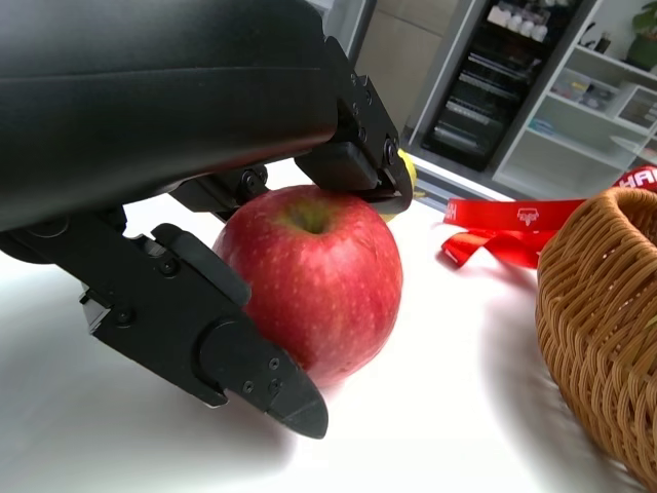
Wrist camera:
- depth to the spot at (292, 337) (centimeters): 11.3
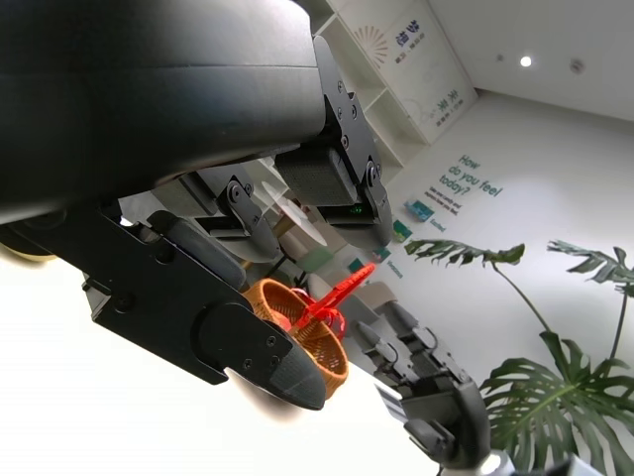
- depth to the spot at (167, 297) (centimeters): 9.0
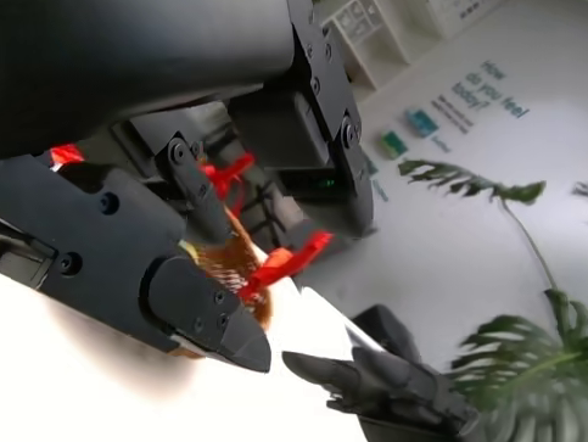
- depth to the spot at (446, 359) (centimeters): 268.1
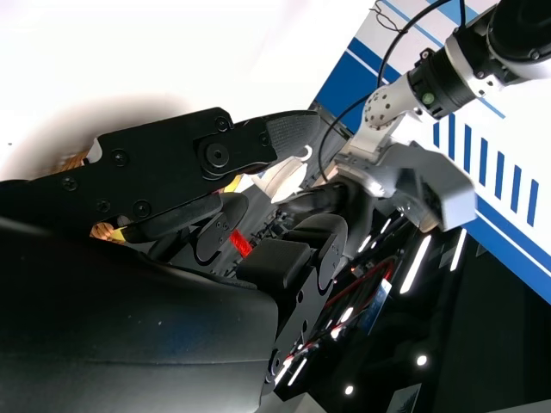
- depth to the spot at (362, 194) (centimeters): 36.8
